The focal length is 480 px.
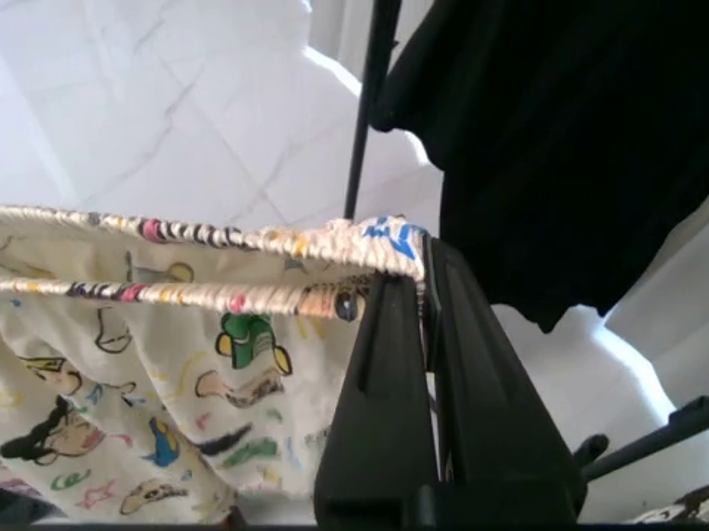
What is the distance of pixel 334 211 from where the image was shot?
51.30 inches

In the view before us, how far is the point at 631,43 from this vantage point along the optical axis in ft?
1.433

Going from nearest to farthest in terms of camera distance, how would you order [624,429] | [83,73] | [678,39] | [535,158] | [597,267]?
[678,39] → [535,158] → [597,267] → [624,429] → [83,73]

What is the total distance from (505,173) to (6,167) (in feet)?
4.197

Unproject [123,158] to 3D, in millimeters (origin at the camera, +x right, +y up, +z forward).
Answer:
(-623, 290, 1314)

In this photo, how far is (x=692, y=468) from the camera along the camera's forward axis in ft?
3.258

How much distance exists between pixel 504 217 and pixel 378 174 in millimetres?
828

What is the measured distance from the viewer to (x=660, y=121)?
1.652ft

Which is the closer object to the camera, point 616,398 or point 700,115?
point 700,115

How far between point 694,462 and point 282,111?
1.425 meters

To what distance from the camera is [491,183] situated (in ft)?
1.856

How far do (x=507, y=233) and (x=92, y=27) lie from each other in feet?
5.345

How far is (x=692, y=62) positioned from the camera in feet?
1.477

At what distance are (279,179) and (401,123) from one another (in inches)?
34.06

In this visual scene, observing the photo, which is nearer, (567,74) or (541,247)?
(567,74)

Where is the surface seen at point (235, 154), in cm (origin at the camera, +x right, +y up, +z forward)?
(-33.8, 32.0, 138.0)

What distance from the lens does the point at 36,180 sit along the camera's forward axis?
4.068 ft

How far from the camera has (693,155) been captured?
0.533 meters

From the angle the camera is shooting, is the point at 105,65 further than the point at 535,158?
Yes

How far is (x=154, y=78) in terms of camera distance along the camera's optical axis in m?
1.512

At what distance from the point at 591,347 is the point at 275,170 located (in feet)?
3.139

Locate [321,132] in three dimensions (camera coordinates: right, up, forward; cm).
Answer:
(-10.1, 41.1, 147.0)

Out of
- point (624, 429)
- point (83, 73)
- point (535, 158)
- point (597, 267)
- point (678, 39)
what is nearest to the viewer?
point (678, 39)
